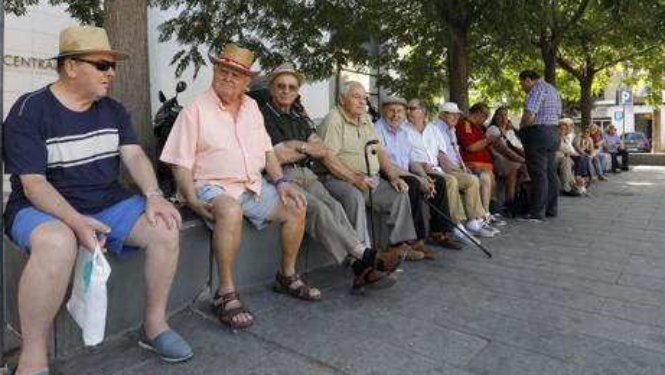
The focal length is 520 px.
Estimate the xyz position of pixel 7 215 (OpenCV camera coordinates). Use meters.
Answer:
(-1.54, 0.13, 2.44)

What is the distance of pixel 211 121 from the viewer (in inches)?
128

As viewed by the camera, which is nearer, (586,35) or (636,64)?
(586,35)

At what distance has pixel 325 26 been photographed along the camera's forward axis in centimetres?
744

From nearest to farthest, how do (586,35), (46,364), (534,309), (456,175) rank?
(46,364) < (534,309) < (456,175) < (586,35)

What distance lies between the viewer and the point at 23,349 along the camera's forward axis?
86.1 inches

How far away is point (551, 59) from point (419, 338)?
1136 cm

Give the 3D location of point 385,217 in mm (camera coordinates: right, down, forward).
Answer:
(469, 258, 4627)

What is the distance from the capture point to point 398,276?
4113mm

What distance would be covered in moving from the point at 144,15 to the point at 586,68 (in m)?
16.5

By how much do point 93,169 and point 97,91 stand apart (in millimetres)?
392

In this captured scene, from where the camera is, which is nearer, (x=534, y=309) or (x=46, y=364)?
(x=46, y=364)

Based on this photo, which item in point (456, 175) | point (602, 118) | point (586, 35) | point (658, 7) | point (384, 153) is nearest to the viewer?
point (384, 153)

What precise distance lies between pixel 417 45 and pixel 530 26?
302 cm

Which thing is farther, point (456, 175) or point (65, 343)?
point (456, 175)

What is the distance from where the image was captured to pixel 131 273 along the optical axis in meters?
2.84

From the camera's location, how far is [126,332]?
9.39 ft

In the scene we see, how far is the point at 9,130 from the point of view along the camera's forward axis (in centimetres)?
234

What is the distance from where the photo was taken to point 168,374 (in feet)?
7.99

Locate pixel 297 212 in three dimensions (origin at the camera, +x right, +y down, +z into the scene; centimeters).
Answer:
(-23, 16, 342)

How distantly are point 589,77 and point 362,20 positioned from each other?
12.4 metres

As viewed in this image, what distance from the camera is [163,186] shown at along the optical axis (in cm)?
551

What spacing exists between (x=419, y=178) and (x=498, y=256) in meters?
1.05
